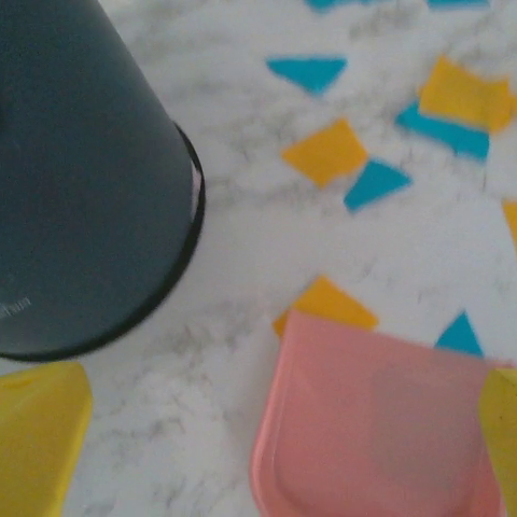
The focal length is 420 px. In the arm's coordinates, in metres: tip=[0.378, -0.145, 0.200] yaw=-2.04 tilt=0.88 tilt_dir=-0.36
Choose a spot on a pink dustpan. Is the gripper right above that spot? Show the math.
Pink dustpan: at (369, 431)
Where the gripper would land: (320, 405)
Offset right in the image ~ 0.030 m
Offset up in the image ~ -0.015 m
Image right, in the arm's axes = (cos(yaw), sin(yaw)) = (cos(-2.04), sin(-2.04)) = (-0.452, -0.892)
Image up, in the arm's axes = (-sin(yaw), cos(yaw)) = (0.892, -0.452)
Move = offset right * image right + offset up * image up = 0.030 * (-0.452, -0.892) + (-0.015) * (0.892, -0.452) = (-0.027, -0.020) m
New position = tip + move = (0.378, -0.145) + (-0.027, -0.020) = (0.351, -0.165) m
Length of the move = sqrt((-0.027)**2 + (-0.020)**2) = 0.034 m
Lined up (within 0.02 m)? 0.034 >= 0.02, so no
